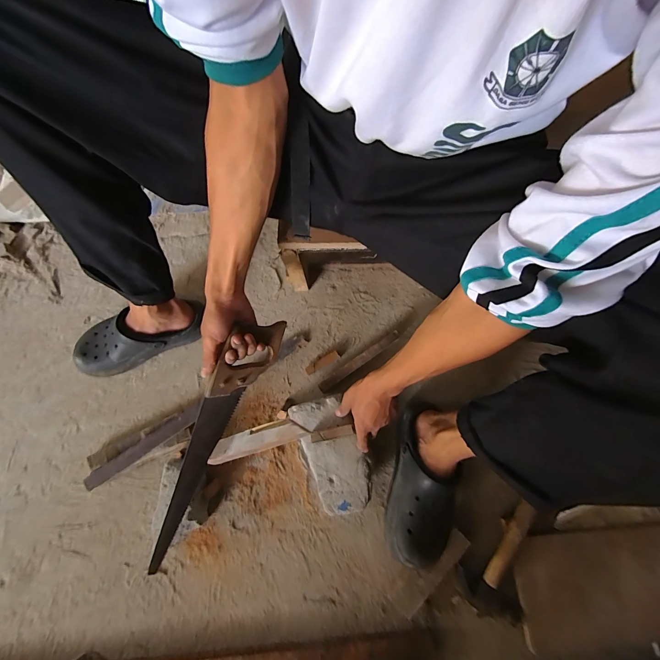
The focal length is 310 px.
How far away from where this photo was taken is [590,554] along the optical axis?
0.609m

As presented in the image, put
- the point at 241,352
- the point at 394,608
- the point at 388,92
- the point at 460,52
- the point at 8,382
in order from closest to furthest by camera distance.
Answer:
the point at 460,52, the point at 388,92, the point at 241,352, the point at 394,608, the point at 8,382

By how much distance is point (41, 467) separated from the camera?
0.636 meters

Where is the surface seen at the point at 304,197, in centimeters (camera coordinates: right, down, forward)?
(-3.5, -17.7, 41.5)

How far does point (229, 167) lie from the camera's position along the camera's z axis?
35.2 cm

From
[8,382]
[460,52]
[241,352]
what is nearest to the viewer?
[460,52]

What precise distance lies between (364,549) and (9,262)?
103.6cm

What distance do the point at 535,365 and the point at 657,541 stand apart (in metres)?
0.362

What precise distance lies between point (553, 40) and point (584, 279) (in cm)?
14.7

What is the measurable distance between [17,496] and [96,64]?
2.558 ft

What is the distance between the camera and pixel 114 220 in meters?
0.438

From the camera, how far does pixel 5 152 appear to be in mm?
361

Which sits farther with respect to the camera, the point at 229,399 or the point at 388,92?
the point at 229,399

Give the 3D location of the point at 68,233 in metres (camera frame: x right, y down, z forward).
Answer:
(-0.385, -0.142, 0.457)

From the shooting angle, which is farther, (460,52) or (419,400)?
(419,400)

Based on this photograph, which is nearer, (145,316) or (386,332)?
(145,316)

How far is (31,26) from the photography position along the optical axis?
28.4 cm

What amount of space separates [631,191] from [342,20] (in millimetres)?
208

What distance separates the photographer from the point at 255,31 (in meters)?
0.254

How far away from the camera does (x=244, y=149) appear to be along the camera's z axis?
339mm

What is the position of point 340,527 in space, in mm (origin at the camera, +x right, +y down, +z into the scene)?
(20, 387, 608)

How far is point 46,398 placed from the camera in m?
0.671

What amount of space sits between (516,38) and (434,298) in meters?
0.556
